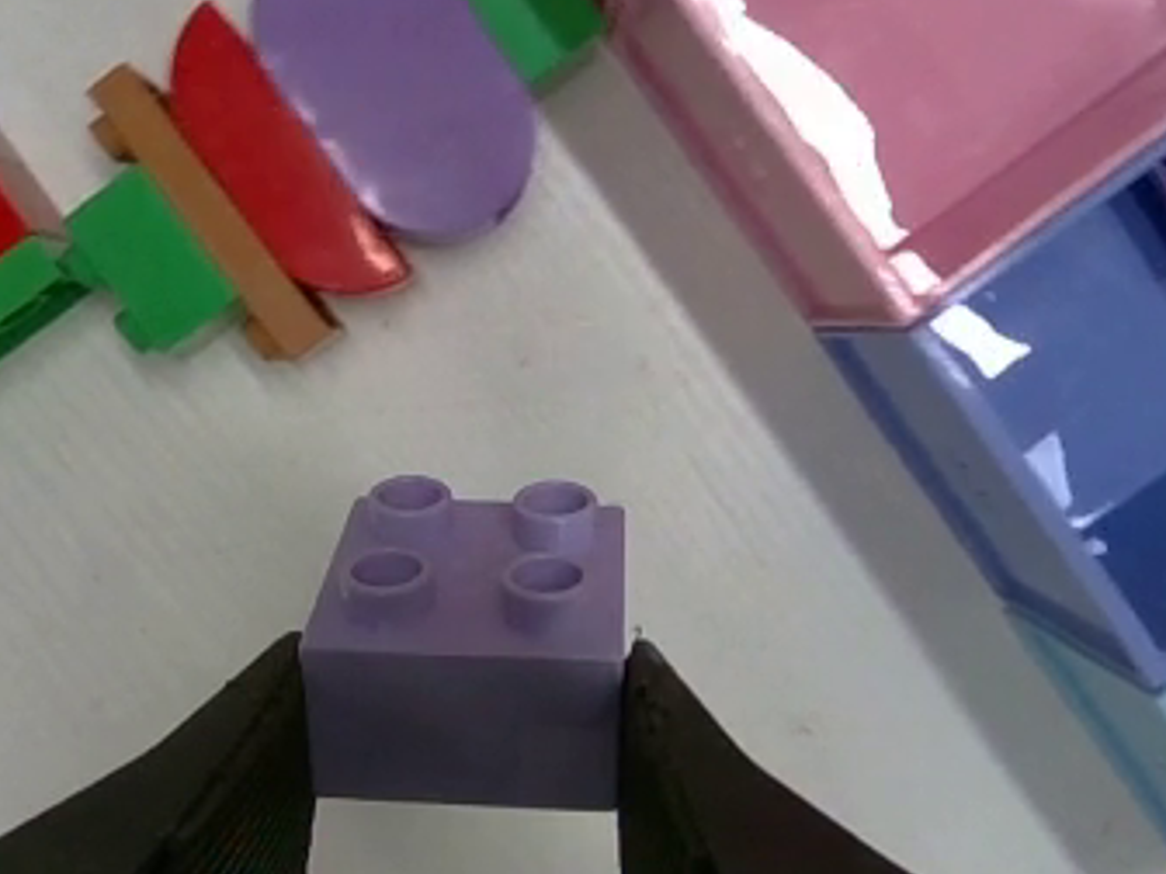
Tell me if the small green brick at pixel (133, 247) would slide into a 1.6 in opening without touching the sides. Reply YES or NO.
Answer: YES.
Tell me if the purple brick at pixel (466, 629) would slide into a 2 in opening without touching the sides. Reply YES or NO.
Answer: YES.
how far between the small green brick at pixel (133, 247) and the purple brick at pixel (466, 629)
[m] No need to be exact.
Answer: 0.16 m.
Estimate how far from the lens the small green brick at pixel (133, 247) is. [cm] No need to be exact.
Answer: 26 cm.
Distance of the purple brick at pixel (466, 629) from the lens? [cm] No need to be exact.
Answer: 13 cm.
